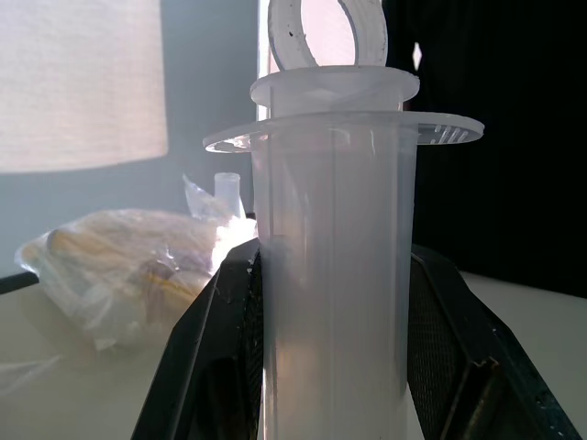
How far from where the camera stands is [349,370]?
79 mm

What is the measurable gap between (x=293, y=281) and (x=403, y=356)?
0.03 meters

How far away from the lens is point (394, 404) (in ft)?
0.27

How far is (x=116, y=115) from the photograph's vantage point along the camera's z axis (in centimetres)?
65.3

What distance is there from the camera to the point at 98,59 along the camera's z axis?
0.59 metres

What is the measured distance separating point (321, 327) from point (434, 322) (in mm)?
23

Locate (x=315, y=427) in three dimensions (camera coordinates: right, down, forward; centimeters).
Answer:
(0.5, 4.8, 8.4)

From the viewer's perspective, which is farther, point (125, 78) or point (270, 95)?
point (125, 78)

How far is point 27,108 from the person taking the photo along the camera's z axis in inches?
21.23

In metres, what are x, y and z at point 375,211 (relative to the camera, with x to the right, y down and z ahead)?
(0.017, -0.002, 0.074)

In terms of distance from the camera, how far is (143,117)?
0.70 m

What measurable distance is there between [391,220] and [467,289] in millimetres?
20

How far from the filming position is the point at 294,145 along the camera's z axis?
0.07 meters

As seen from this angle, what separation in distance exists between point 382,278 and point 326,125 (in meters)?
0.03

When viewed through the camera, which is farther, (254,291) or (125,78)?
(125,78)

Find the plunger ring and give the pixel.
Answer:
(326, 31)

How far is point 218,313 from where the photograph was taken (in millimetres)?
66
